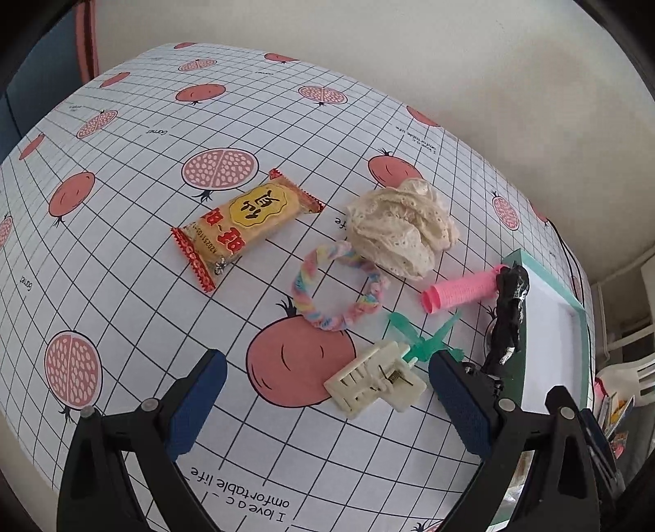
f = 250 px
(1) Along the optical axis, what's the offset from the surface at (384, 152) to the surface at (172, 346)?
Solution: -129 mm.
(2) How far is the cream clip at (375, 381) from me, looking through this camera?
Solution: 121 mm.
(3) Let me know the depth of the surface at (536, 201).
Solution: 397 mm.
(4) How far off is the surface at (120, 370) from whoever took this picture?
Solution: 119 mm.
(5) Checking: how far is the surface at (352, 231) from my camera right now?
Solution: 178 mm.
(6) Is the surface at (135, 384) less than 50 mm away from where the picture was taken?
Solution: No.
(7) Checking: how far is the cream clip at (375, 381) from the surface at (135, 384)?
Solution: 152 mm.
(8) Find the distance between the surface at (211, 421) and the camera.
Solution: 127 mm.
